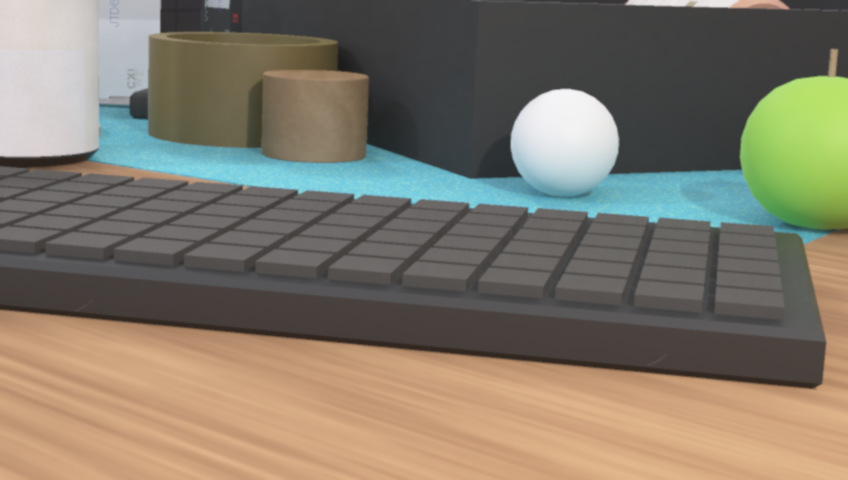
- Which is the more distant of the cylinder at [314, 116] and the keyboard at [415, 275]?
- The cylinder.
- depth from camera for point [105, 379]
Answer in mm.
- 324 millimetres.
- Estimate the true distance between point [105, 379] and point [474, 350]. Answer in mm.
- 87 millimetres.
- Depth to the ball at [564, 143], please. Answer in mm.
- 567 millimetres.
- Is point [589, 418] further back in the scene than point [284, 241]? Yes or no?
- No.
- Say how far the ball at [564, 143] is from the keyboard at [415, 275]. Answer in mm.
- 217 millimetres.
